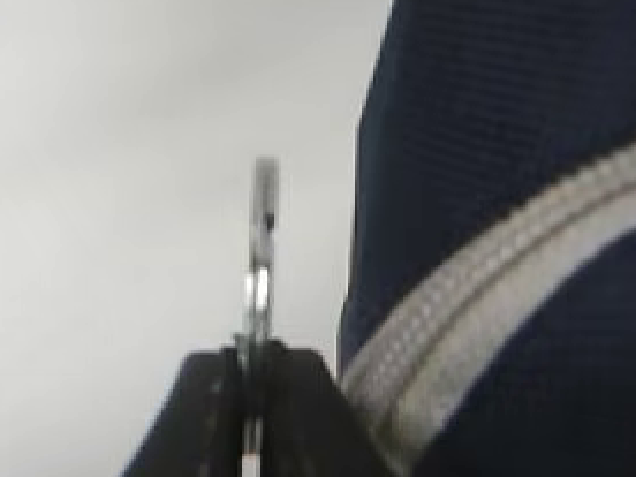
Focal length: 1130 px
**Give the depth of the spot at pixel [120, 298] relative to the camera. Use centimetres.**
35 centimetres

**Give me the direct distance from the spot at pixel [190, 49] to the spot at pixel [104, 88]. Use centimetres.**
3 centimetres

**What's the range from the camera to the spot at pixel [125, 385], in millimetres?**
332 millimetres

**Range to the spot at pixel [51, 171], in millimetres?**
379 millimetres

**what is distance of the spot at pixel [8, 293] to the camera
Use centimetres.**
36 centimetres

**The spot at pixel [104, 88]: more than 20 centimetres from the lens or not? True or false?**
true

